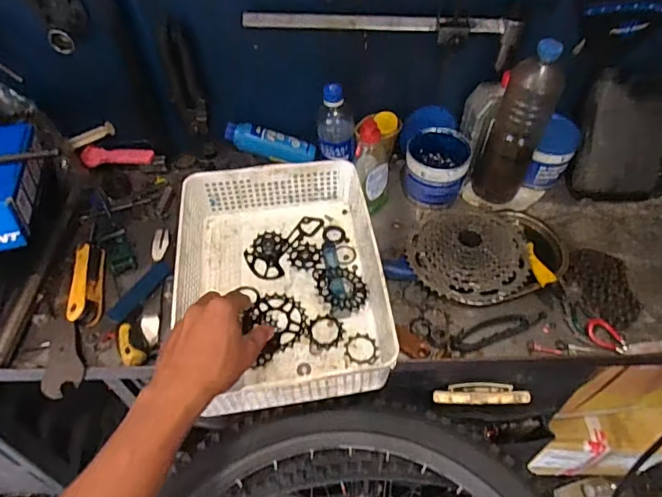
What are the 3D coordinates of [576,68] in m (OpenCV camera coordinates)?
(0.404, -0.296, 0.762)

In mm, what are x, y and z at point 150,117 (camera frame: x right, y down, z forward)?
(-302, -219, 812)

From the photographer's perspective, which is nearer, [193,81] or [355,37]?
[355,37]

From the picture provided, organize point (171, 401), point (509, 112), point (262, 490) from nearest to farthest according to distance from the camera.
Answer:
point (171, 401), point (509, 112), point (262, 490)

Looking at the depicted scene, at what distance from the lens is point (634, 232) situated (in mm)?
734

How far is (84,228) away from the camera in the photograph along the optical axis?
0.783 m

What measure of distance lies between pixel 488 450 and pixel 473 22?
0.596 m

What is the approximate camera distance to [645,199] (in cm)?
77.6

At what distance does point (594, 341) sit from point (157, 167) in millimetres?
736

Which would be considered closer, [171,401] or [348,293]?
[171,401]

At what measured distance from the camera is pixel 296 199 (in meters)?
0.742

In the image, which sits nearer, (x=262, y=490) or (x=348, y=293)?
(x=348, y=293)

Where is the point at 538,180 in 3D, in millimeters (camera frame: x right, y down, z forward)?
(349, -114, 780)

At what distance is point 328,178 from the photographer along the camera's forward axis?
0.714 m

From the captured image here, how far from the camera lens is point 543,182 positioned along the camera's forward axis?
2.557 feet

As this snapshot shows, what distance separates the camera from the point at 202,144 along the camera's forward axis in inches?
33.16

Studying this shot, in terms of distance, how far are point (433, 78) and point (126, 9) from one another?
461 mm

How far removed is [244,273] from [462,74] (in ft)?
1.504

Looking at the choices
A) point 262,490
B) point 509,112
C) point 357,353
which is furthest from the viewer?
point 262,490

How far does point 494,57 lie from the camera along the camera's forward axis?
27.82 inches

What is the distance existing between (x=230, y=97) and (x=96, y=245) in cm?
30.7

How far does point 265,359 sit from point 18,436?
0.615m

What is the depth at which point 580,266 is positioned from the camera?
2.245ft
